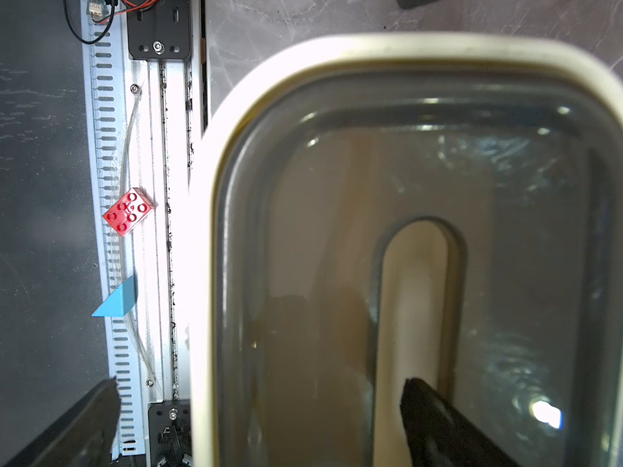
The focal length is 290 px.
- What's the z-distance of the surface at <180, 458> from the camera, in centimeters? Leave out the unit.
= 37.6
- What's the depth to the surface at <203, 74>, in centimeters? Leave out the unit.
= 33.9
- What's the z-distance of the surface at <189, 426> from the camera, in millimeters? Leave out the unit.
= 391
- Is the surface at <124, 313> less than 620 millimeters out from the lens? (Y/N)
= Y
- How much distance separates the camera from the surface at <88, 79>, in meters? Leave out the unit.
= 0.298
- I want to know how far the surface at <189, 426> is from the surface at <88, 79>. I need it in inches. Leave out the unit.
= 17.2
